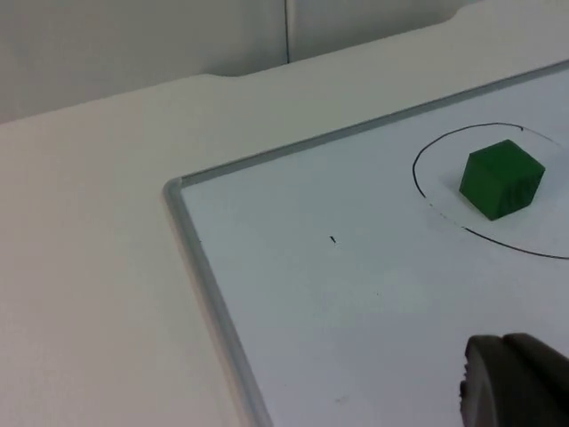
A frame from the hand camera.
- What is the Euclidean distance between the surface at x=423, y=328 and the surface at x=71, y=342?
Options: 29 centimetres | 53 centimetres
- 29 centimetres
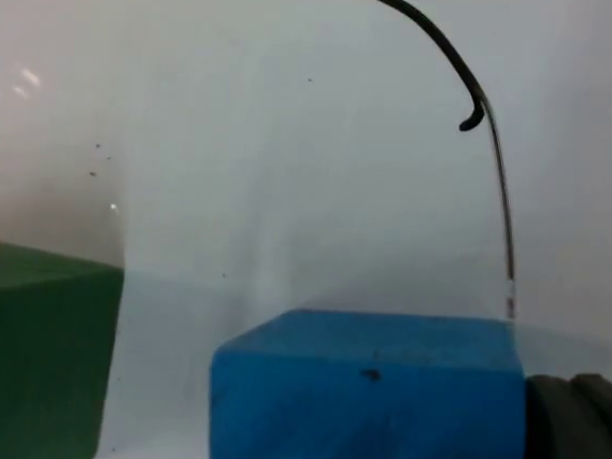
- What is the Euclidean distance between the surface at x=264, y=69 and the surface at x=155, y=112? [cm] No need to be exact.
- 3 centimetres
